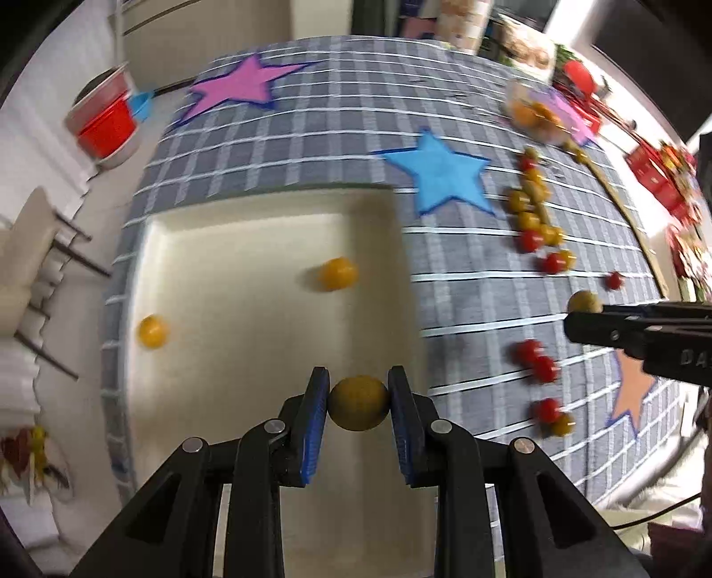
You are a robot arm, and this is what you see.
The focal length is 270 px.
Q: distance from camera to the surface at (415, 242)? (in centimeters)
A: 21.9 cm
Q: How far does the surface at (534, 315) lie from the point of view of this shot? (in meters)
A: 0.208 m
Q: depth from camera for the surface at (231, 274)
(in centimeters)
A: 19.7 cm
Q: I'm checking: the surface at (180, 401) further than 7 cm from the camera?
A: yes
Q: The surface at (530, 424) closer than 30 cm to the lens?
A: yes
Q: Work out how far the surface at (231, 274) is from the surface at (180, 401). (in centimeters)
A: 10.7 cm
